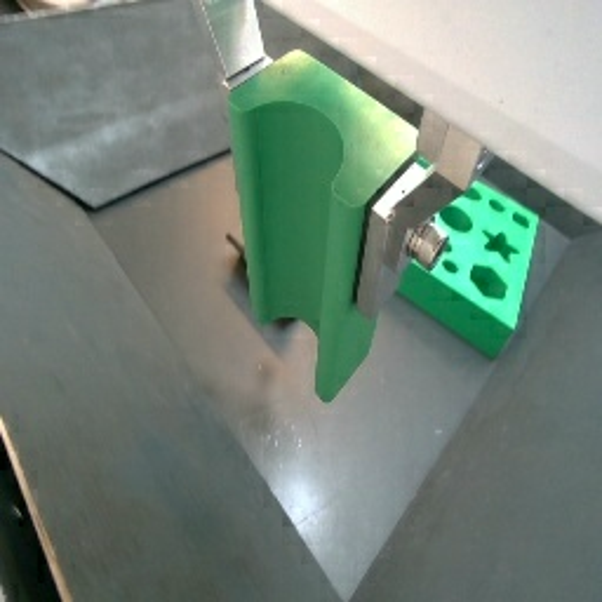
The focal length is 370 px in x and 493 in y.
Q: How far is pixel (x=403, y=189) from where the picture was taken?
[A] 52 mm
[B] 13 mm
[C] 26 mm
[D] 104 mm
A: D
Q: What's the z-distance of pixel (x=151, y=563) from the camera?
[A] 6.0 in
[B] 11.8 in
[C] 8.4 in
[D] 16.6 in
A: C
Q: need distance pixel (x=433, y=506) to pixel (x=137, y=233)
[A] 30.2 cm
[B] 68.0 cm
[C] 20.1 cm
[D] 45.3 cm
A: D
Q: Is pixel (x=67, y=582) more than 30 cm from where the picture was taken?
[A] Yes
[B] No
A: B
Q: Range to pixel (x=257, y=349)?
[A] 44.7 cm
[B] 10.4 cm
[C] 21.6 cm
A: A
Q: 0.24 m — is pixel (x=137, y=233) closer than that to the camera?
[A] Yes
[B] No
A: B
